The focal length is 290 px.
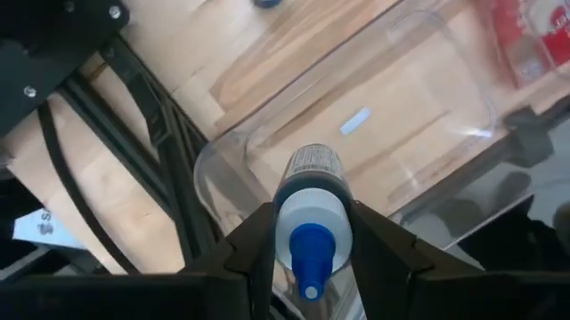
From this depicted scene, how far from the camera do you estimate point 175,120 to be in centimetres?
25.0

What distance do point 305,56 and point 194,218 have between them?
0.180m

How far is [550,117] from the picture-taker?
0.284 m

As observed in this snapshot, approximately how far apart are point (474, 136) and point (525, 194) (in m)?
0.088

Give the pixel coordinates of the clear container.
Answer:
(374, 133)

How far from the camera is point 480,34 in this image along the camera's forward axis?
0.878 feet

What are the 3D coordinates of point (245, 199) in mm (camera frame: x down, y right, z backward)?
(38, -44, -304)

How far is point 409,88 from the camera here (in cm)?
27.9

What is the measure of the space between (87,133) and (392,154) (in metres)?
0.307

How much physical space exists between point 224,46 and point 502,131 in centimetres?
28.7

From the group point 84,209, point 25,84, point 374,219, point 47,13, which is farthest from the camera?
point 84,209

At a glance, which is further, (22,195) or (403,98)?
(22,195)

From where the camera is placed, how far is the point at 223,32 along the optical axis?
27.0cm

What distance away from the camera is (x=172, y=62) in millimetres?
277

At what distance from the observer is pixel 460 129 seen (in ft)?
0.942

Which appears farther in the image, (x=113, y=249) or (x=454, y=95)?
(x=113, y=249)

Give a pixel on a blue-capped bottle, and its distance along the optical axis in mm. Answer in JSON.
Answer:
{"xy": [308, 209], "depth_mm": 94}

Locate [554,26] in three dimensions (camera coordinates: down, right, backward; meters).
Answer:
(-0.121, 0.236, -0.252)

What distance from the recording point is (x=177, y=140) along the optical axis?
22.6 centimetres
